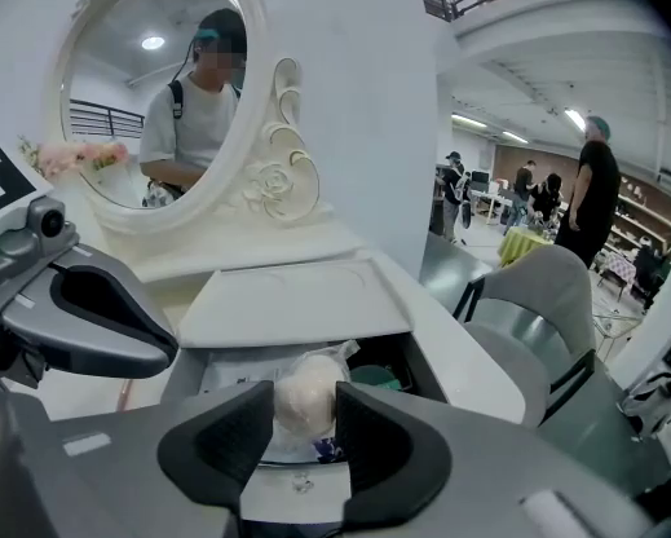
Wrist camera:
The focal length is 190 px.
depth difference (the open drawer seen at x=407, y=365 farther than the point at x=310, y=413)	92 mm
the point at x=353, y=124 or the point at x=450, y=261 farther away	The point at x=450, y=261
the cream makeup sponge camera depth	100 mm
